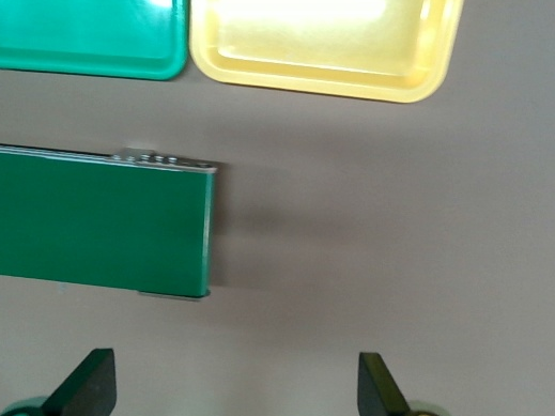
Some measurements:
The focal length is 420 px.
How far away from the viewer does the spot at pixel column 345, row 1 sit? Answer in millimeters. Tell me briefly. Estimated at 432 mm.
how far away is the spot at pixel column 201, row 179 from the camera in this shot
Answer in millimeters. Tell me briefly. Close to 433 mm.
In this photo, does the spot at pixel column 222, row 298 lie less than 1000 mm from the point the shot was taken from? yes
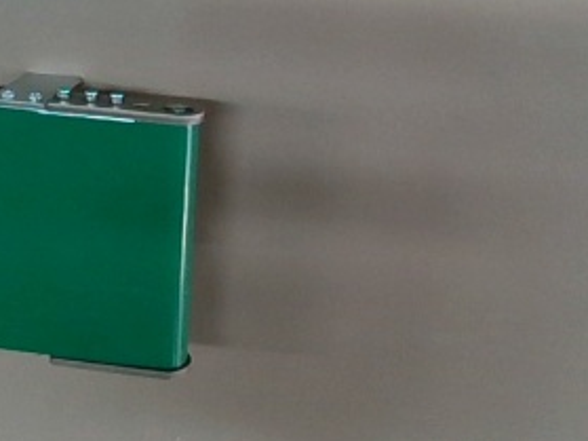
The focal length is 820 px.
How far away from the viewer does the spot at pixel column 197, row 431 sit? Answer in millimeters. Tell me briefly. Estimated at 581 mm.
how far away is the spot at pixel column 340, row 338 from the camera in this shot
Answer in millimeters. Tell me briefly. Close to 544 mm.
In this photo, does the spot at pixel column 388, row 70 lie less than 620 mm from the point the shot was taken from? yes
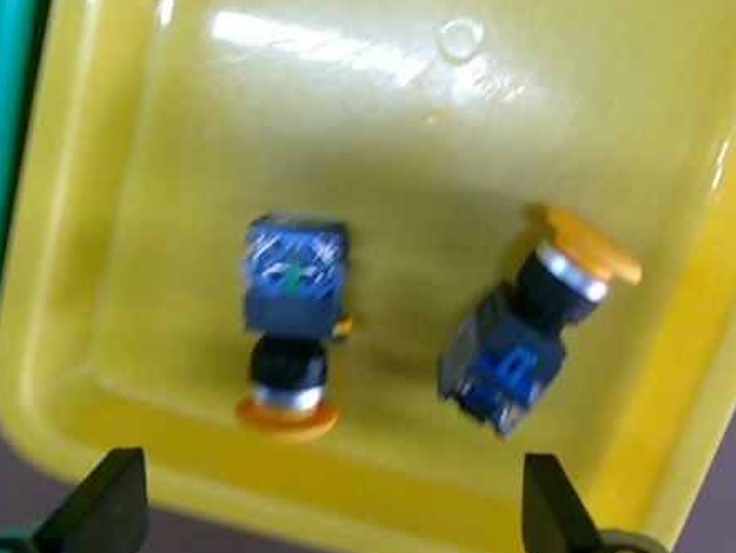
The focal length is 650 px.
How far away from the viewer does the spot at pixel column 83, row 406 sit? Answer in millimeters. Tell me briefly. Estimated at 260 mm.
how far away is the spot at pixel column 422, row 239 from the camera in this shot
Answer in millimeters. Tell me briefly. Close to 248 mm.
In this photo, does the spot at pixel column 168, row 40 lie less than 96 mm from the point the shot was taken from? no
